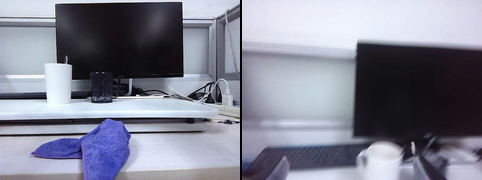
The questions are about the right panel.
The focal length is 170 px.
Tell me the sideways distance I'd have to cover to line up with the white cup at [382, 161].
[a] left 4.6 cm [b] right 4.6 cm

b

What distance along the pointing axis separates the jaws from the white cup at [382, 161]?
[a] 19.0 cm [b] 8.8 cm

a

